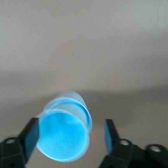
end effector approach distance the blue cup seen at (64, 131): 4.2 cm
